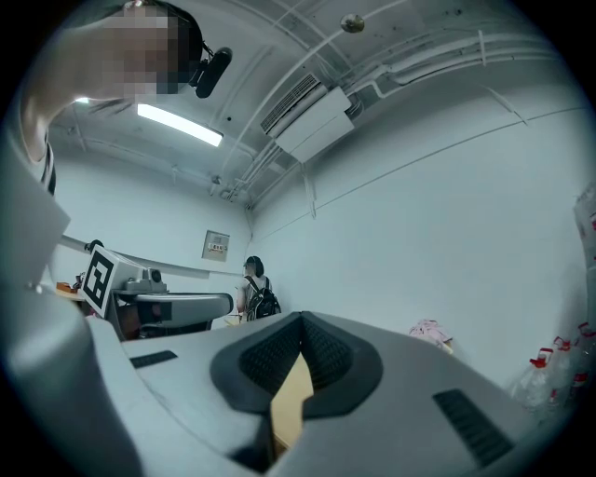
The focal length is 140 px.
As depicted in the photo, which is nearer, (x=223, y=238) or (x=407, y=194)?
(x=407, y=194)

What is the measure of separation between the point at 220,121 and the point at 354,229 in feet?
8.299

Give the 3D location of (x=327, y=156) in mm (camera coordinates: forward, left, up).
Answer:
(1923, -405, 1265)

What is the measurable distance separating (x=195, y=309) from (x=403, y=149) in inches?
71.45

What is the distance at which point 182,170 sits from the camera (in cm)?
195.1

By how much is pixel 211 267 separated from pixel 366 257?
254.1cm

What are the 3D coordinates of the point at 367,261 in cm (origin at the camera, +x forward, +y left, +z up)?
(118.4, -60.0, -19.5)

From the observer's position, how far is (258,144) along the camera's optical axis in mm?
2104

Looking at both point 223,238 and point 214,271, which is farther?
point 223,238

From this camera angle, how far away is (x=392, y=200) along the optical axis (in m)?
1.122

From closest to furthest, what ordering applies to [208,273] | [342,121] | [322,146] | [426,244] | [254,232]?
1. [426,244]
2. [342,121]
3. [322,146]
4. [208,273]
5. [254,232]

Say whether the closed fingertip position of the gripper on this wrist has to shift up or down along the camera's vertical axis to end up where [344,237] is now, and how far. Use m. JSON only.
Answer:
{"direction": "up", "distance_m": 0.079}

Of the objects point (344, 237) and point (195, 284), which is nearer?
point (344, 237)

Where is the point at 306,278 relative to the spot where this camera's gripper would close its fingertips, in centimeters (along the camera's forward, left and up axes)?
(154.6, -8.3, -41.0)

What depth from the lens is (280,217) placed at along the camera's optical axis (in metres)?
2.358

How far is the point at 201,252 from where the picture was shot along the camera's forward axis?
2.268 m

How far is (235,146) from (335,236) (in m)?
1.870

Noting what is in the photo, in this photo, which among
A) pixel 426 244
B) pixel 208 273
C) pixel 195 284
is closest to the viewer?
pixel 426 244

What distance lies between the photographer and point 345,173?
1.587 meters

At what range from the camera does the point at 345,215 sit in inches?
57.62

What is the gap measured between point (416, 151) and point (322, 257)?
4.863ft

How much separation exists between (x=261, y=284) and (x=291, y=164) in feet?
6.840

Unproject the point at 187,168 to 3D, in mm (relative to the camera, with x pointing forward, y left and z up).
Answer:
(2029, 2096, 1330)

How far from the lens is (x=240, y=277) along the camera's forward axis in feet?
8.819

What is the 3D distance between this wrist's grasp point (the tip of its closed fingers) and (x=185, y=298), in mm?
111

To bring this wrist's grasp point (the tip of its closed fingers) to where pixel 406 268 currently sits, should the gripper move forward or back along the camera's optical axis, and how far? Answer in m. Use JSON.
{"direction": "forward", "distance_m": 0.824}

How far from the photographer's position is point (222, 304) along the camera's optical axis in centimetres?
14.2
